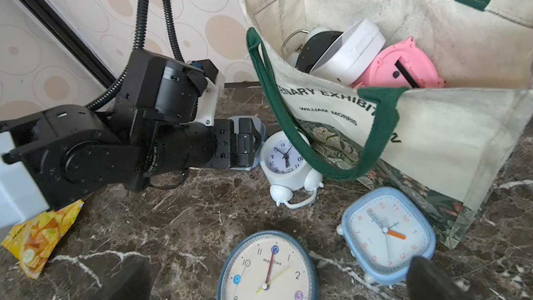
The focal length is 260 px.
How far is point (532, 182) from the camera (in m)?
0.33
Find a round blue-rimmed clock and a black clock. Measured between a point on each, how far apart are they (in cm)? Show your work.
Round blue-rimmed clock: at (266, 291), depth ≈ 31.5 cm
Black clock: at (316, 52), depth ≈ 40.8 cm
Difference across the image ≈ 30.0 cm
Depth difference = 40.8 - 31.5 = 9.3 cm
Straight-line distance = √(difference across the image² + depth difference²) = √(30.0² + 9.3²) = 31.4 cm
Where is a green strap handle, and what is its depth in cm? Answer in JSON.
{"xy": [381, 109], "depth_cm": 19.8}
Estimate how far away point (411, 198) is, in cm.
32.5
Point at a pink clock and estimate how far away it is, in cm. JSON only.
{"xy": [402, 69], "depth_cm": 33.4}
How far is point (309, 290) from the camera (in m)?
0.30
